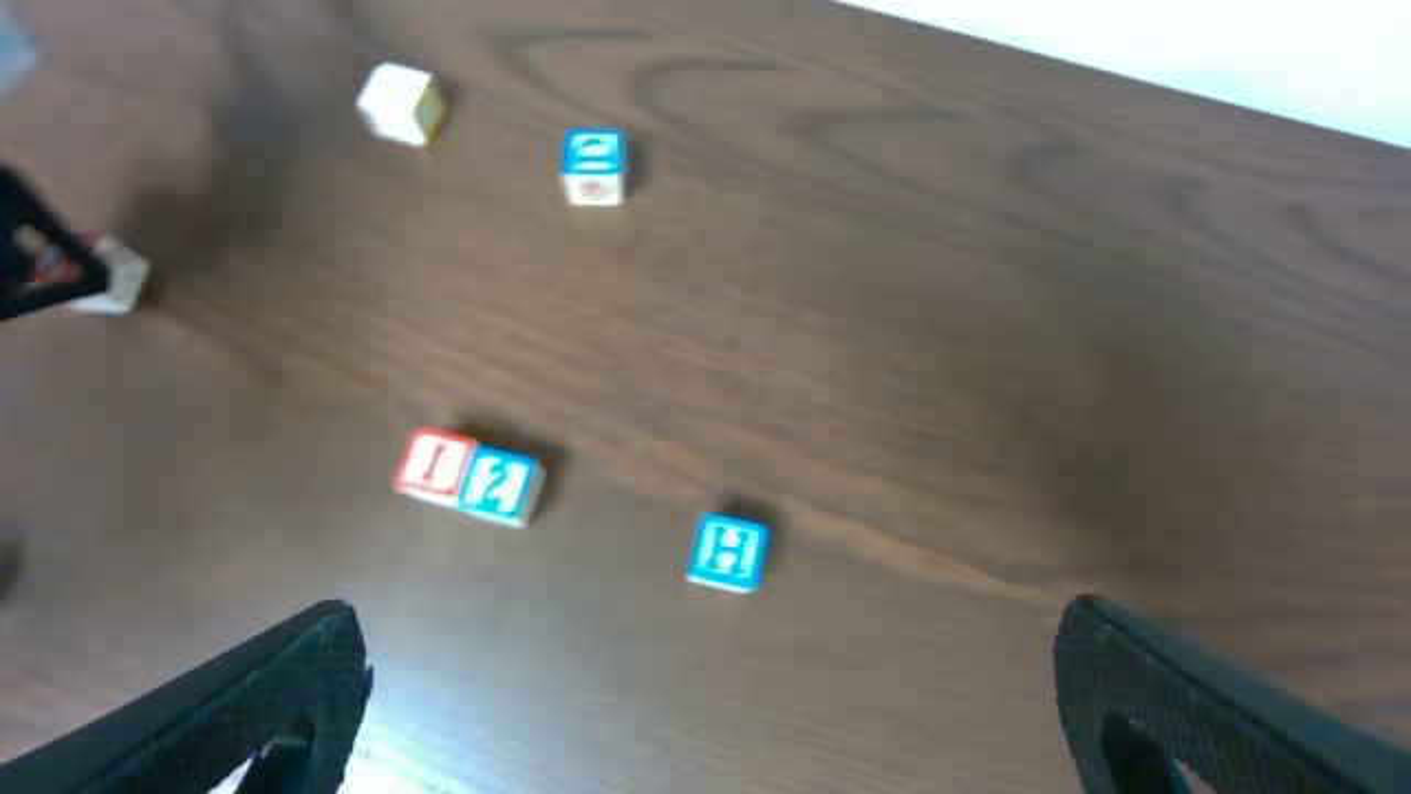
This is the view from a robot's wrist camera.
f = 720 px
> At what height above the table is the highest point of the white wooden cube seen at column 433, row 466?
Measured up from the table, the highest point of the white wooden cube seen at column 433, row 466 is at 30 millimeters.
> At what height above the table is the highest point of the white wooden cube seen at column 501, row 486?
The top of the white wooden cube seen at column 501, row 486 is 30 millimeters above the table.
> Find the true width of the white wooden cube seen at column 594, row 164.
From the image, the width of the white wooden cube seen at column 594, row 164 is estimated at 36 millimeters.
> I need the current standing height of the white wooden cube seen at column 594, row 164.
The white wooden cube seen at column 594, row 164 stands 32 millimeters high.
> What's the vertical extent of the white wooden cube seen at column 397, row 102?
In this pose, the height of the white wooden cube seen at column 397, row 102 is 32 millimeters.
